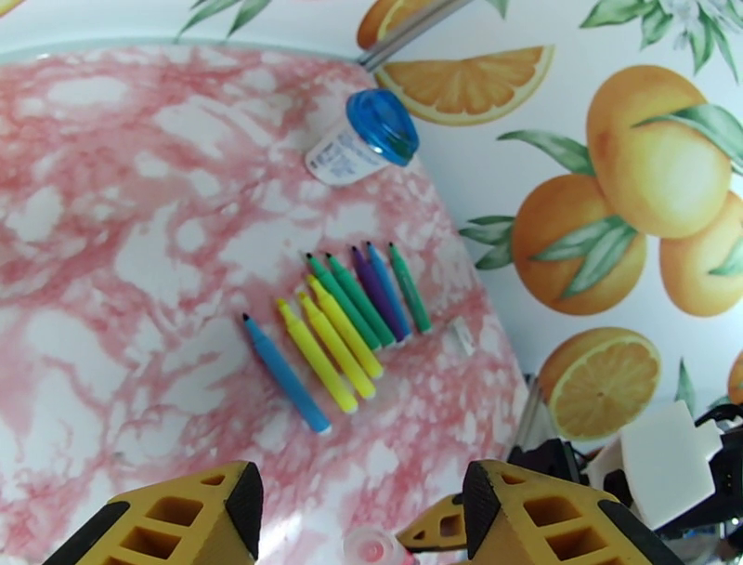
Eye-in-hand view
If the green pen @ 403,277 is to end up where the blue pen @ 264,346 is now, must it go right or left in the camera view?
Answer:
Left.
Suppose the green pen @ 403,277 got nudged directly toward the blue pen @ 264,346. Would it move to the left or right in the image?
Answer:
Left.
